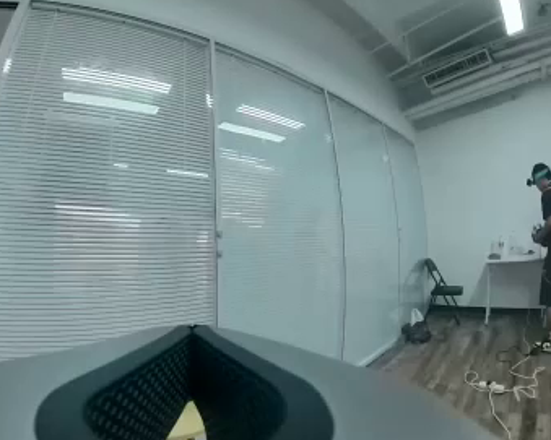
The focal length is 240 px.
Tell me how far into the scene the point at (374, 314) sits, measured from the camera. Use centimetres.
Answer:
About 222.1 cm
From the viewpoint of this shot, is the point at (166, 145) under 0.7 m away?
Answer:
No
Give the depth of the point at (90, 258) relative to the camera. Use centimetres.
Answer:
About 80.7 cm
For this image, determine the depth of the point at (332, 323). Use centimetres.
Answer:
About 179.2 cm
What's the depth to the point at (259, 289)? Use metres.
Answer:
About 1.371 m
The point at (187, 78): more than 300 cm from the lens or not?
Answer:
No
